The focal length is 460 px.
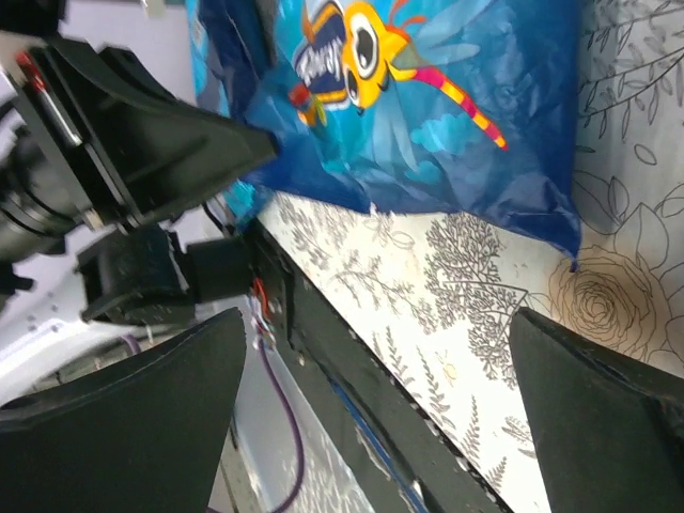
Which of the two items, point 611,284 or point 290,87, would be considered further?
point 290,87

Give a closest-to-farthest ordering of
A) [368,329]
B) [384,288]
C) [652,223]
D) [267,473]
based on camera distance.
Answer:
[652,223] → [384,288] → [368,329] → [267,473]

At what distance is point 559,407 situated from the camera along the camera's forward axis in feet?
0.341

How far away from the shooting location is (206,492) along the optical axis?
119mm

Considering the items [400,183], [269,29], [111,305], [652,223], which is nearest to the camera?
[652,223]

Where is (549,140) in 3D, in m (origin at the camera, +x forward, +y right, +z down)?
(0.121, 0.056, -0.032)

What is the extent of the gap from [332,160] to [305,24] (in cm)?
6.7

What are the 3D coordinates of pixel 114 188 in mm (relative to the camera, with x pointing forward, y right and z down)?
(248, -117, -35)

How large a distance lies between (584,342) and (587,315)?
0.139 ft

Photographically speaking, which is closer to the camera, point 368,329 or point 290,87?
point 290,87

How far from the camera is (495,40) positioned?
0.115 metres

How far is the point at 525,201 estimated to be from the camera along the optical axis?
12.9 centimetres

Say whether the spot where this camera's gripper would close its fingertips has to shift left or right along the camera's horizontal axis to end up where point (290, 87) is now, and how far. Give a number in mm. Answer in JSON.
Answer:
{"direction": "left", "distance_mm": 37}

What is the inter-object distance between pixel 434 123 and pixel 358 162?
0.168 feet

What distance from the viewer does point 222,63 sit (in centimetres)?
33.9

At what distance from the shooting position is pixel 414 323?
23.6cm

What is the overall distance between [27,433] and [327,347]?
296mm

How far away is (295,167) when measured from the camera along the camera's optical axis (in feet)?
0.778

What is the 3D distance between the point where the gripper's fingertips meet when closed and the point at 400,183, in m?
0.052

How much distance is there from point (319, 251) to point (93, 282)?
0.213 m

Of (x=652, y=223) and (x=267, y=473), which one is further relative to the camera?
(x=267, y=473)

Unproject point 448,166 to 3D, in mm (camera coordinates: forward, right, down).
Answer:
(136, 32, -27)

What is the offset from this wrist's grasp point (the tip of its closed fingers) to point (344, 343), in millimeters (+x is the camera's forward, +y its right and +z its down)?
(174, -9, 41)

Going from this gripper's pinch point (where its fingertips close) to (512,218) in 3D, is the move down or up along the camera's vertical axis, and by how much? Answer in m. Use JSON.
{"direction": "up", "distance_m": 0.031}

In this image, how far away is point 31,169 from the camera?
0.262 m

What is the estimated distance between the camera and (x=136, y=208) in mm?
249

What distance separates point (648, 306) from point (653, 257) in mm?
14
